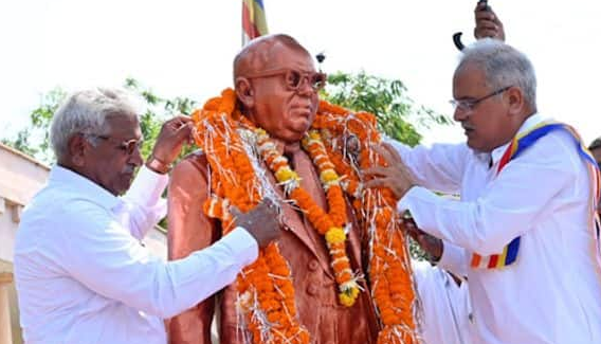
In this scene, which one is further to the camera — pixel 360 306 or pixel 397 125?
pixel 397 125

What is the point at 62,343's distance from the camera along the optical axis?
374cm

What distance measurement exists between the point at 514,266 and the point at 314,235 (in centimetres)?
76

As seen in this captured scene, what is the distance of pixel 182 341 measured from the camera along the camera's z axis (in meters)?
3.90

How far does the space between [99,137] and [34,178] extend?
572 inches

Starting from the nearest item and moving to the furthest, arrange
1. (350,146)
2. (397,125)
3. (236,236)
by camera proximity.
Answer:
(236,236), (350,146), (397,125)

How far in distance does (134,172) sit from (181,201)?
0.31 metres

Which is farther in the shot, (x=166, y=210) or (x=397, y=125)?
(x=397, y=125)

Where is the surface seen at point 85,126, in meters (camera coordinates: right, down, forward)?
(-0.77, -0.16, 3.97)

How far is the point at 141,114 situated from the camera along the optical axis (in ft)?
13.8

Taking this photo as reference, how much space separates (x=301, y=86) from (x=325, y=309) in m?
0.85

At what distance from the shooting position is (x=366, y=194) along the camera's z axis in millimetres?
4333

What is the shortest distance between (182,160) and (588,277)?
1.57m

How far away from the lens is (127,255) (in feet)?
12.3

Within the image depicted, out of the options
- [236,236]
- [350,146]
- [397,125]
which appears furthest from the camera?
[397,125]

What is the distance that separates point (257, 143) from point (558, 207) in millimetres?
1148

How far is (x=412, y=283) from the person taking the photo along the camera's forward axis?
14.0ft

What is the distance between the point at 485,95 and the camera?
4046mm

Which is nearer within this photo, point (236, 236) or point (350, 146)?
point (236, 236)

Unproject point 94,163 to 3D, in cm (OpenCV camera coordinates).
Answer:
(-74, -3, 400)

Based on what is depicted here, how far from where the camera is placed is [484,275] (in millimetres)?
3991

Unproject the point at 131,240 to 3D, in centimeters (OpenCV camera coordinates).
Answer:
(-58, 24, 384)

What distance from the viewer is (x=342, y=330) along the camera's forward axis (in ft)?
13.5
